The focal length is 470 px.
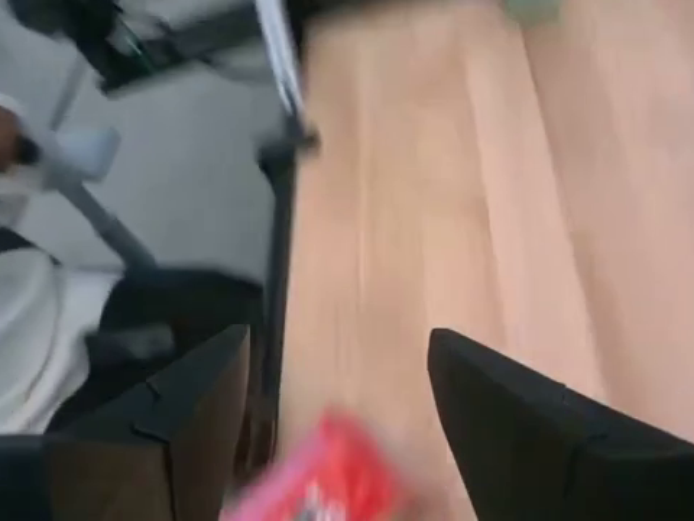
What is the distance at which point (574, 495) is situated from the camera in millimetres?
61

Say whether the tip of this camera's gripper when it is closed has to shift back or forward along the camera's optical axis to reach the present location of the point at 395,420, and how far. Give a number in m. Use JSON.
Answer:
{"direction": "forward", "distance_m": 0.183}

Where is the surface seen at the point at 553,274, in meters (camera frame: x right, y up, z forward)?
(0.128, -0.009, 0.306)

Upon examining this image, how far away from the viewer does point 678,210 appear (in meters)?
0.30

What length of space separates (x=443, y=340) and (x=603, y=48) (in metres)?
0.37

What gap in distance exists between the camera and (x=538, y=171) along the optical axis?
1.126 ft

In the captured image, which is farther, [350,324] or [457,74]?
[457,74]

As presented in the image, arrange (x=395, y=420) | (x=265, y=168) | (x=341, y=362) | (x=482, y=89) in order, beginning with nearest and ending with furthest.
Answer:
1. (x=395, y=420)
2. (x=341, y=362)
3. (x=482, y=89)
4. (x=265, y=168)

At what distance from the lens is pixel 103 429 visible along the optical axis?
58mm

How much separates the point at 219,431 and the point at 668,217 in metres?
0.31

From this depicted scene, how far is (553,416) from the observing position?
6.7 cm

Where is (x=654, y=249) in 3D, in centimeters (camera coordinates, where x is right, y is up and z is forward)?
(18.2, 0.6, 29.4)

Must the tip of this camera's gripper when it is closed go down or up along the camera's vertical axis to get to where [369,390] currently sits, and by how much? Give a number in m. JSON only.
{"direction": "down", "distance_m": 0.065}

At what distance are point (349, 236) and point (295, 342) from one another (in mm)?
92

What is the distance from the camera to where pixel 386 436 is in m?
0.29

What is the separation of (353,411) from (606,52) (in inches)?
12.86

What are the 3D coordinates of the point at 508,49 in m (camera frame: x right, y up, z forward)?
(0.134, 0.177, 0.406)

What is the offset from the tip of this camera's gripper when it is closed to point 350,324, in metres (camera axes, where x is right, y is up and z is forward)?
(0.001, -0.026, 0.223)

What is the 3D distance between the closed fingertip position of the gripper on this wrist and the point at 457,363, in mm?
27

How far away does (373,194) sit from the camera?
1.244 feet

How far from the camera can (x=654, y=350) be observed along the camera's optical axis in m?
0.27

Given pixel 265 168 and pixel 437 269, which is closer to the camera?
pixel 437 269

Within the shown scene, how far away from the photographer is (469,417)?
3.46 inches

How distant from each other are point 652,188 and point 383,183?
178 millimetres

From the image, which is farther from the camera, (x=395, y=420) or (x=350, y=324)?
(x=350, y=324)

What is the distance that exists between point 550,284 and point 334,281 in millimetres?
145

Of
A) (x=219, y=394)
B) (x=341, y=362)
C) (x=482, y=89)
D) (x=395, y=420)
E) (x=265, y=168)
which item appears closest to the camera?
(x=219, y=394)
